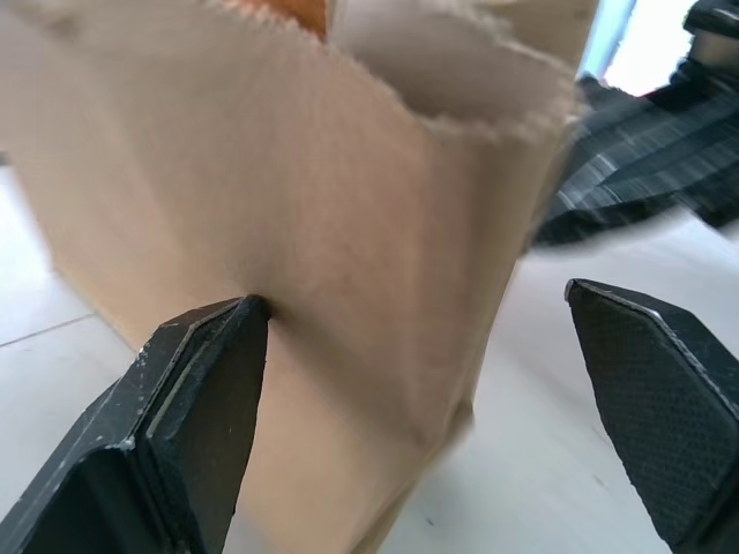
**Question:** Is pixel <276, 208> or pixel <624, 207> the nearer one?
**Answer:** Pixel <276, 208>.

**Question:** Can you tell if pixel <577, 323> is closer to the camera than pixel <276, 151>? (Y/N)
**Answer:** N.

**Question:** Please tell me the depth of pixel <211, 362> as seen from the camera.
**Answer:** 6.7 cm.

